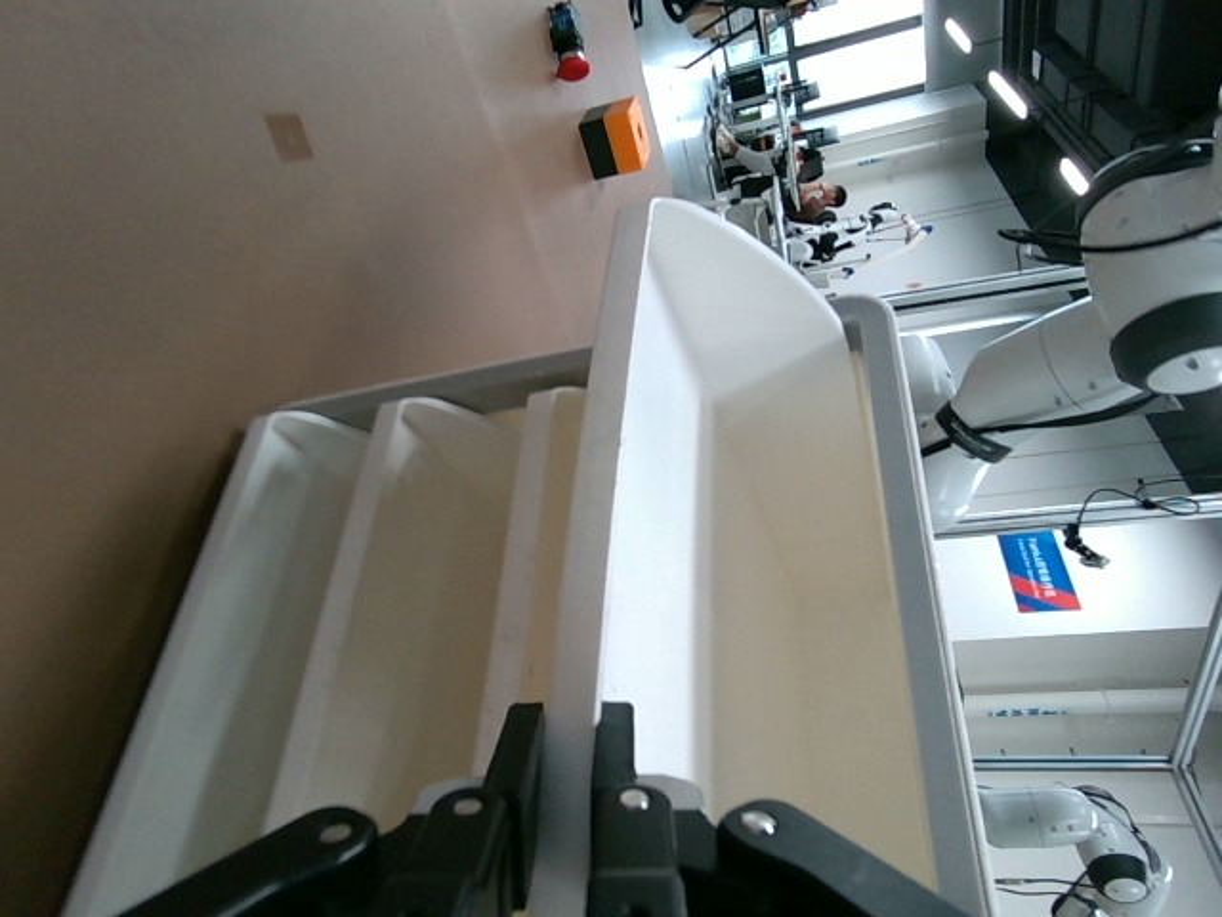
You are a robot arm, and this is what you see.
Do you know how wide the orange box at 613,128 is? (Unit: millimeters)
77 millimeters.

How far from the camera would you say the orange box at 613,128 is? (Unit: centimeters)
87.3 centimeters.

